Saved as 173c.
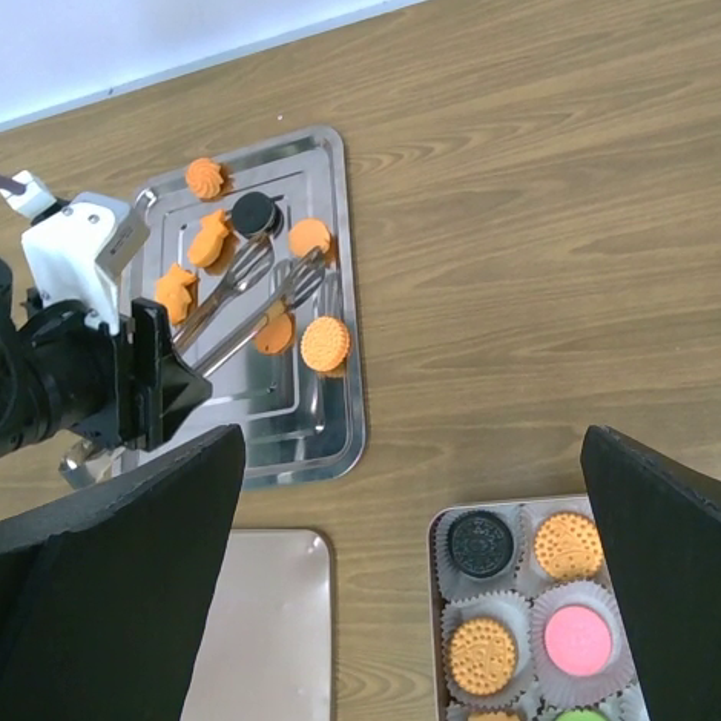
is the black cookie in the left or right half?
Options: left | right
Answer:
right
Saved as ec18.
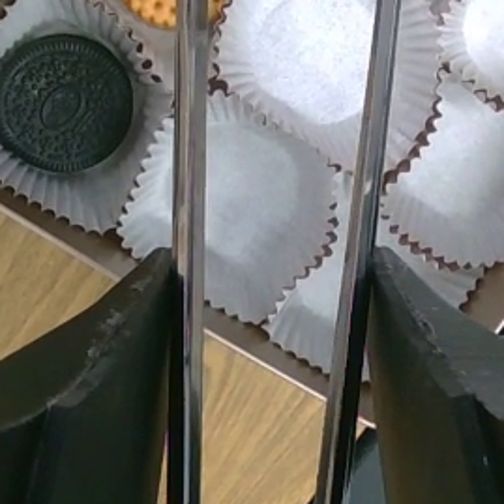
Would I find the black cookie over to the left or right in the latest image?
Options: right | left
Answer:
left
